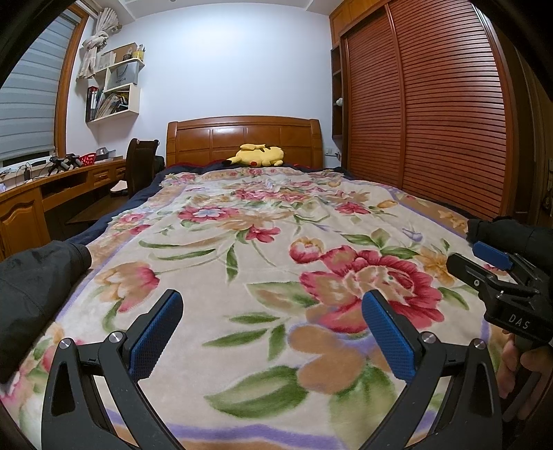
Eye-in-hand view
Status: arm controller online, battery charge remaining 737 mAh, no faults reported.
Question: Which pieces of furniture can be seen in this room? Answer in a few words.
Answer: Bed, desk, chair, wardrobe, wall shelves

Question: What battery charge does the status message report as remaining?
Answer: The remaining battery charge is reported as 737 mAh.

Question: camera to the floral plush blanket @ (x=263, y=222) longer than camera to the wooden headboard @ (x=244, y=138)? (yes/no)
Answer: no

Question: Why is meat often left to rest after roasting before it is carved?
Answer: Resting helps the meat hold on to its juices, so less liquid runs out when it is cut.

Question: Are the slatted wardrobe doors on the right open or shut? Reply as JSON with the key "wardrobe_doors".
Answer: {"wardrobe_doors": "shut"}

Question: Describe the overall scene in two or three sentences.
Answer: This is a bedroom seen from over a large bed, with black gripper fingers with blue pads in the foreground. A wooden desk and wall shelves stand on the left, and a tall wardrobe is on the right. A yellow plush toy lies at the far end of the bed.

